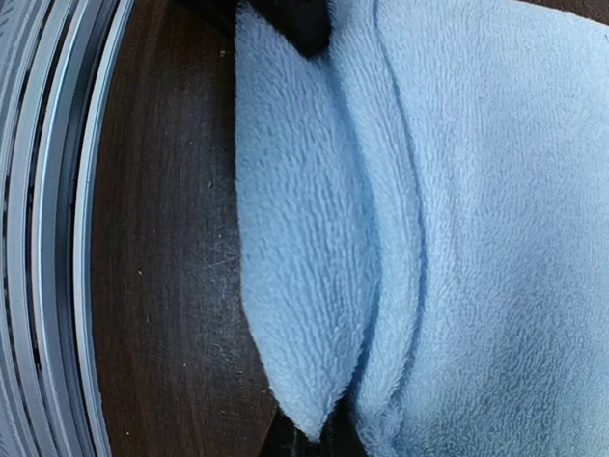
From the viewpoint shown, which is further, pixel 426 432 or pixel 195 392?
pixel 195 392

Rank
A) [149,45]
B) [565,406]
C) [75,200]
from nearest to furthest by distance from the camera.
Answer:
[565,406] → [149,45] → [75,200]

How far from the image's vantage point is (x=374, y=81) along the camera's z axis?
0.082m

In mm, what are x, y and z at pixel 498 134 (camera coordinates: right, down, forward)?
(57, -28, 82)

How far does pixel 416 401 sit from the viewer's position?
0.273 feet

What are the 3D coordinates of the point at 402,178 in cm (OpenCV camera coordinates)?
(2.5, -1.3, 8.1)

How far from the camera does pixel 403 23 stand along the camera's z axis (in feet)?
0.273

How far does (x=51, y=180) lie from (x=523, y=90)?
202 mm

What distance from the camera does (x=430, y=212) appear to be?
0.083m

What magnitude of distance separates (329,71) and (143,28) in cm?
9.5

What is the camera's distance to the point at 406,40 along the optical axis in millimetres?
83

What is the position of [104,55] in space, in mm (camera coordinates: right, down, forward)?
(-92, -79, 117)

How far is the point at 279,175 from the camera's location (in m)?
0.075

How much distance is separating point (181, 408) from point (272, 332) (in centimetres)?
7.9

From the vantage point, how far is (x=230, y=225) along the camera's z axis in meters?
0.107

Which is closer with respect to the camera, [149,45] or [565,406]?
[565,406]

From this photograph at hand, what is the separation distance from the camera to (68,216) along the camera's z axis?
0.136 meters

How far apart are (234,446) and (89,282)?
94 mm

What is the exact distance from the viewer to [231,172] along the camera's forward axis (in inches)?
4.17

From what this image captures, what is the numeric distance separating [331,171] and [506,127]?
5.7cm

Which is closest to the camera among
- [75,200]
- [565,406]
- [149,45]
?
[565,406]

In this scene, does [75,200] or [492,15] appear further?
[75,200]
